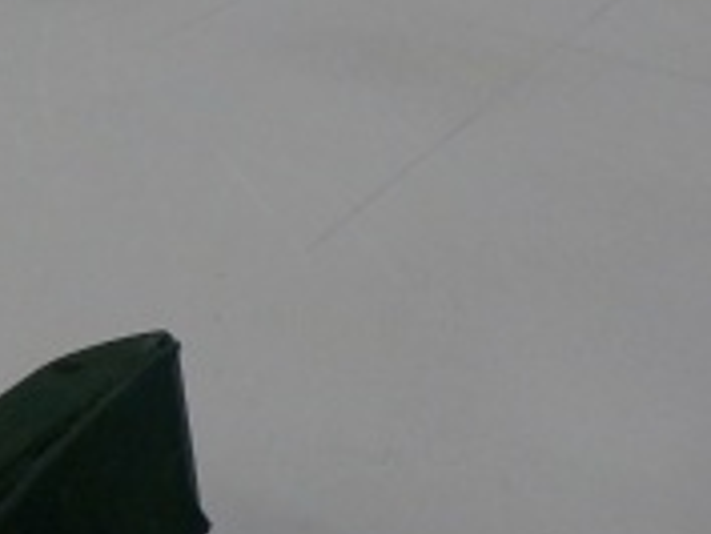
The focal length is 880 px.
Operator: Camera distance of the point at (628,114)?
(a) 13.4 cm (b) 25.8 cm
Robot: (b) 25.8 cm
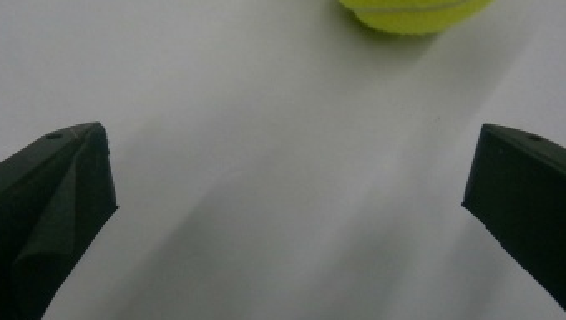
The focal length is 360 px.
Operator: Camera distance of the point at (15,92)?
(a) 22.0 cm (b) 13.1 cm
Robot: (b) 13.1 cm
